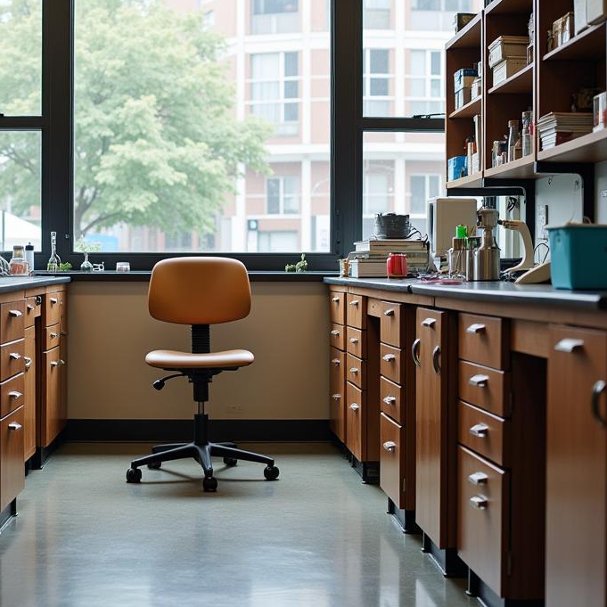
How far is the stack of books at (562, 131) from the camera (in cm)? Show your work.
Edges: (538, 136), (593, 115)
Actual size ≈ 21.9 cm
Apparent size = √((593 − 538)² + (136 − 115)²) = 59 px
Focal length ≈ 940 px
Depth = focal length × actual size / apparent size = 940 × 21.9 / 59 = 348.9 cm
